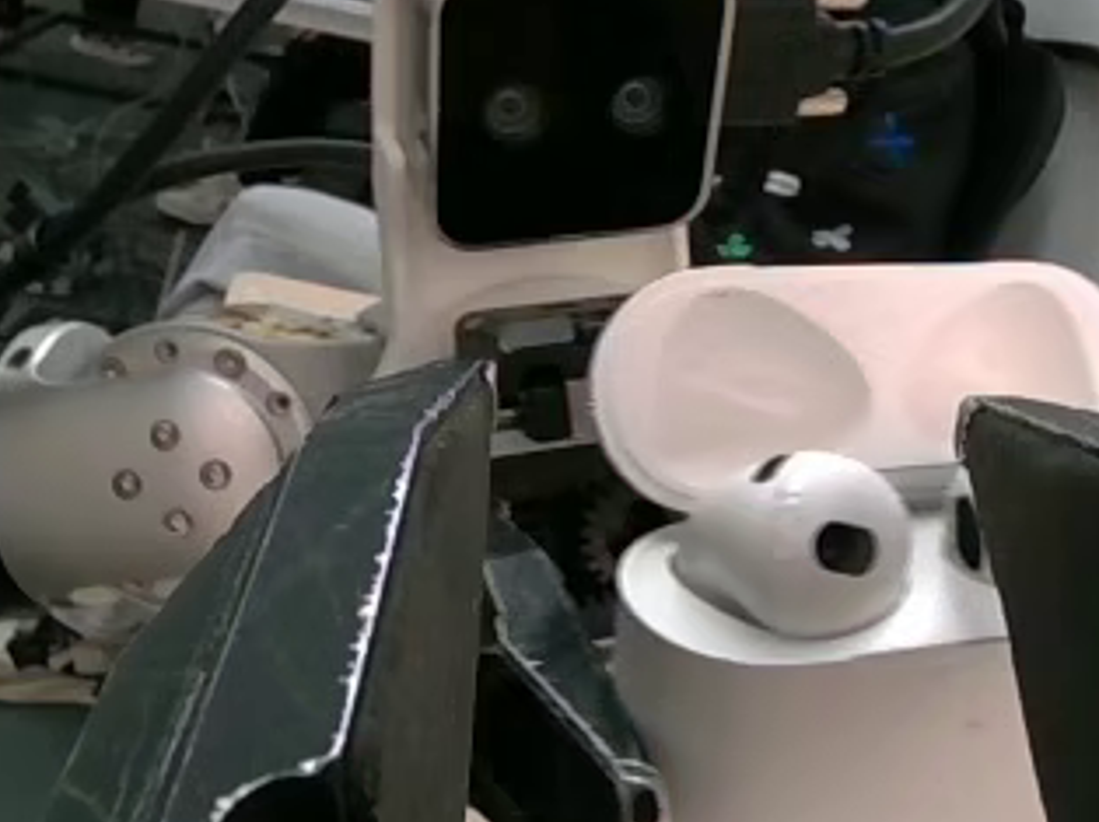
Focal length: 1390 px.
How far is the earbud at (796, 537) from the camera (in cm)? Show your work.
Real size ≈ 1.7 cm
Opposite edges: (716, 497), (903, 591)
Size in pixels = √((903 − 716)² + (591 − 497)²) = 209 px
Distance from the camera = focal length × real size / size in pixels = 1390 × 1.7 / 209 = 11.3 cm
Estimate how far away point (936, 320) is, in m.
0.13
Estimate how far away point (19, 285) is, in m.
0.25
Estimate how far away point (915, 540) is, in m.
0.12
